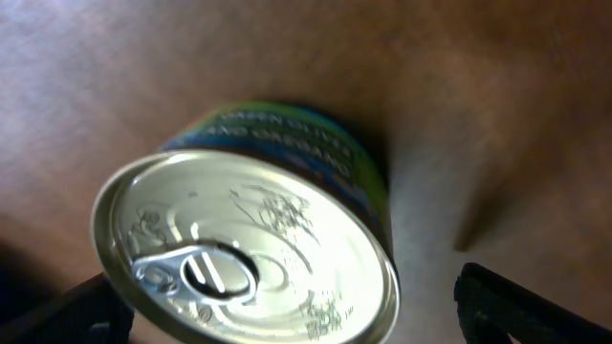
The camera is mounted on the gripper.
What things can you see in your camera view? I can see a can with a pull-tab lid on a brown surface, and dark gripper fingertips at the bottom edges.
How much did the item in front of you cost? I can't tell from the photo
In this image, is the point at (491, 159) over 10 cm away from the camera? no
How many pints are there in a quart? Two pints
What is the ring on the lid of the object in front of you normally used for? Pulling the lid open
